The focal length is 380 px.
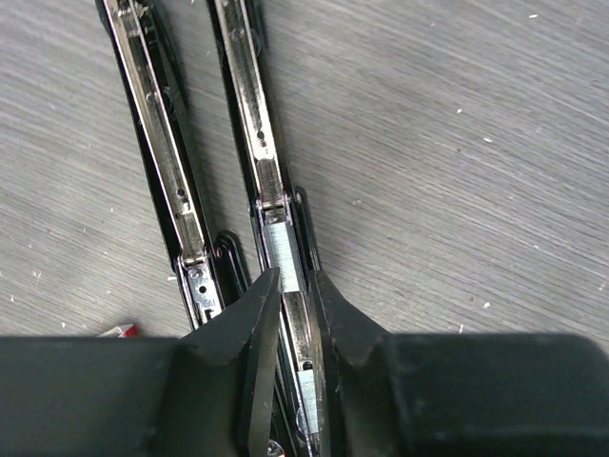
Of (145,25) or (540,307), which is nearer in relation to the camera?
(145,25)

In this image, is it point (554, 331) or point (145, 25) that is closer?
point (145, 25)

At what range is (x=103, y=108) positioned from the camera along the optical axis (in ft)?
0.675

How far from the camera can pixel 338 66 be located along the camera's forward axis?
196 millimetres

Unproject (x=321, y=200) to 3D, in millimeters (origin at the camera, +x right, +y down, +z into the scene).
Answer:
(12, -18, 206)

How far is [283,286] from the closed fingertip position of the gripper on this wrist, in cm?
3.4

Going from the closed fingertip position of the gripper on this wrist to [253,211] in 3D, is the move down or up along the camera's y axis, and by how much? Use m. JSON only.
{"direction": "up", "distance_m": 0.028}

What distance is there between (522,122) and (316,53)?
0.376ft

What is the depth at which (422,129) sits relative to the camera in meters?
0.198

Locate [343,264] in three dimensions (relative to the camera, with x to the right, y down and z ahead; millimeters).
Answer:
(25, 18, 210)

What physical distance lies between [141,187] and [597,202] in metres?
0.250

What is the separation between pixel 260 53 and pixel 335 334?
0.484ft

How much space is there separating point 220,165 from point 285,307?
0.281 feet

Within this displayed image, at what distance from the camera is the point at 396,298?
0.694ft

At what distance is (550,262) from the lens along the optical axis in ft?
0.669

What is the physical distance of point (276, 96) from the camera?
20.0 centimetres

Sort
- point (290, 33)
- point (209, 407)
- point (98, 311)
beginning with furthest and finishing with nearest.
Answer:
point (98, 311) → point (290, 33) → point (209, 407)

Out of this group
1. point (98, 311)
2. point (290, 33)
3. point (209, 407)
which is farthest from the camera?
point (98, 311)

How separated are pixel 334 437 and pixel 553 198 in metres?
0.192

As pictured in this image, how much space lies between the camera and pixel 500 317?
210 millimetres

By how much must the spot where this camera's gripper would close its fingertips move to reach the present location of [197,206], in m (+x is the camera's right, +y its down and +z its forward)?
(-0.049, -0.031, 0.037)

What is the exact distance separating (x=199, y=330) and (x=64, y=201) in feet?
0.574

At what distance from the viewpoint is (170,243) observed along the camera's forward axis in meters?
0.187

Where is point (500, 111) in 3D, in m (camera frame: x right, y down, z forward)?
(0.105, -0.064, 0.195)

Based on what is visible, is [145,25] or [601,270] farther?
[601,270]

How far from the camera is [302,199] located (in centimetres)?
19.6

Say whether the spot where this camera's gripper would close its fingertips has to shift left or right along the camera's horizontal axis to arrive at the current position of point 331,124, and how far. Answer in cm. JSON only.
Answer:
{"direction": "right", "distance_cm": 1.9}
